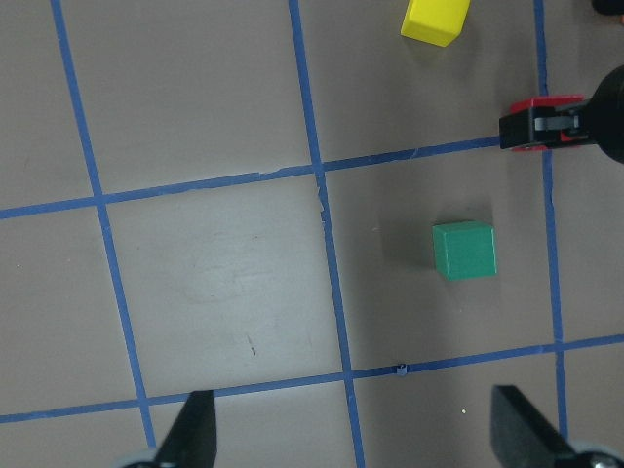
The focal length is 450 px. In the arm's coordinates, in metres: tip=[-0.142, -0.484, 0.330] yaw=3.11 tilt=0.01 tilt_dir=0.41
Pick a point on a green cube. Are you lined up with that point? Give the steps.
Green cube: at (464, 248)
Going straight down, the gripper lands at: (330, 252)
Gap right in the image: about 0.130 m
Gap up in the image: about 0.010 m
Image right, in the arm's axes = (cos(yaw), sin(yaw)) = (cos(3.11), sin(3.11)) = (-1.000, 0.032)
Image up, in the arm's axes = (-sin(yaw), cos(yaw)) = (-0.032, -1.000)
Move = gap right * image right + gap up * image up = 0.130 * (-1.000, 0.032) + 0.010 * (-0.032, -1.000) = (-0.130, -0.006) m
Goal = tip + move = (-0.142, -0.484) + (-0.130, -0.006) = (-0.272, -0.490) m
Distance to move = sqrt((-0.130)^2 + (-0.006)^2) = 0.130 m
Lined up (within 0.02 m)? 0.130 >= 0.02, so no
